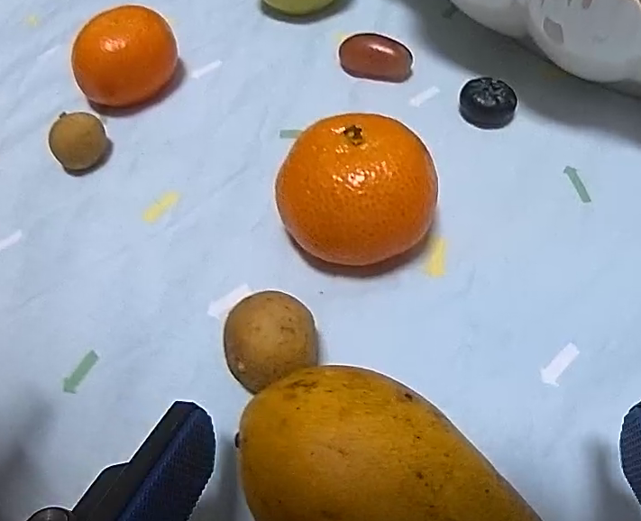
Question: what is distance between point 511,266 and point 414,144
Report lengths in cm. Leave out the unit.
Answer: 4.8

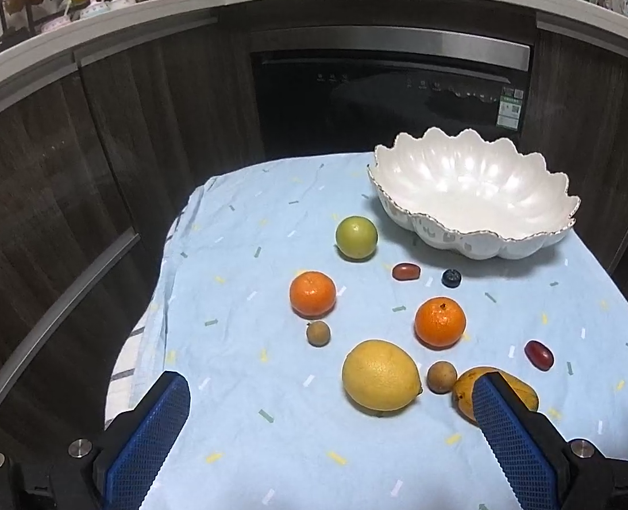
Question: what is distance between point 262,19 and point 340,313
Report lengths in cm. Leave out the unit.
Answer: 66.2

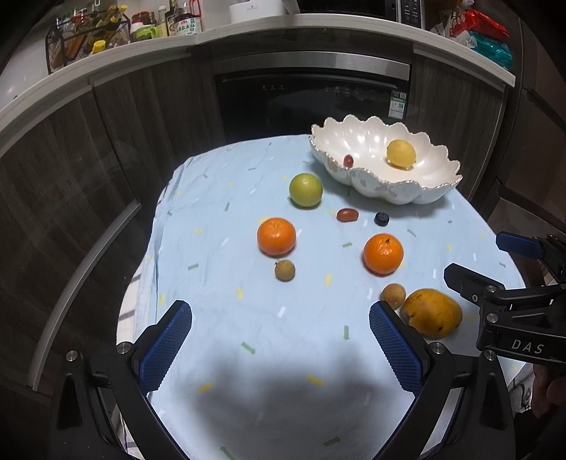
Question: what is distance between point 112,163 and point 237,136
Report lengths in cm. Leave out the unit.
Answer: 45.7

